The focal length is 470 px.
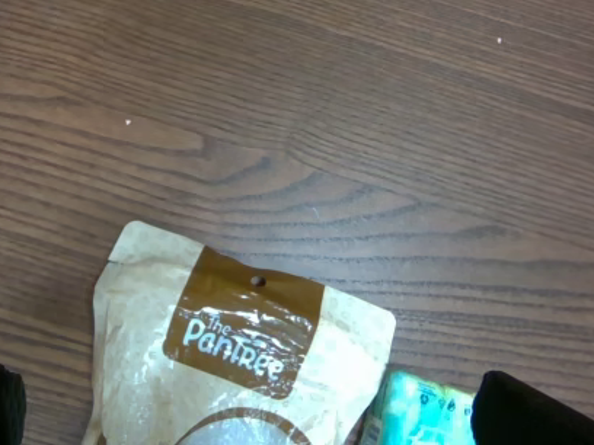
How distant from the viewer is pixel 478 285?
288 mm

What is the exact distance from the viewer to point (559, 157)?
12.34 inches

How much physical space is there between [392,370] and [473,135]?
5.92 inches

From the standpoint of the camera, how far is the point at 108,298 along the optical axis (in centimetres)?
22.2

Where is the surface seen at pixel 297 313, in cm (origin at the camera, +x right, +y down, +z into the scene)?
(0.0, 4.6, 24.1)

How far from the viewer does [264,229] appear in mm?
267

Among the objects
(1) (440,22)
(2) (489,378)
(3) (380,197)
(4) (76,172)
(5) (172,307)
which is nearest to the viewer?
(2) (489,378)

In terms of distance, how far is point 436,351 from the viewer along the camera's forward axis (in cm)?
27.6

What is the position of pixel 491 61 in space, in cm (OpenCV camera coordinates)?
(12.3, -10.3, 31.5)

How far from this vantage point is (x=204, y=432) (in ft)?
0.711

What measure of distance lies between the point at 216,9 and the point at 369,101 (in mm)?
108

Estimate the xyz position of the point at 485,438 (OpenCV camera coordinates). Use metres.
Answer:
(0.037, 0.042, 0.096)

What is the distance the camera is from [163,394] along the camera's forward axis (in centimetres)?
21.2

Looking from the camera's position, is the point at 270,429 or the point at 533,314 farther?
the point at 533,314

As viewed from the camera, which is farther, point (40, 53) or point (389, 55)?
point (389, 55)

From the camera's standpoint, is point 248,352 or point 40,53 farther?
point 40,53

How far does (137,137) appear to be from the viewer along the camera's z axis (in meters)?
0.260

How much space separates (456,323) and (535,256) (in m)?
0.066

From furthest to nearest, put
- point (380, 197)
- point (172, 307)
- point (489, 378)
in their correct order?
point (380, 197)
point (172, 307)
point (489, 378)

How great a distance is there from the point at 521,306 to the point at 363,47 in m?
0.182

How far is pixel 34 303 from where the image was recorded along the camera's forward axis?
23.4 cm

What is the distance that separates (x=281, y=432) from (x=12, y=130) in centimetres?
21.6

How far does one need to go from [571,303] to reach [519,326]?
0.037 m
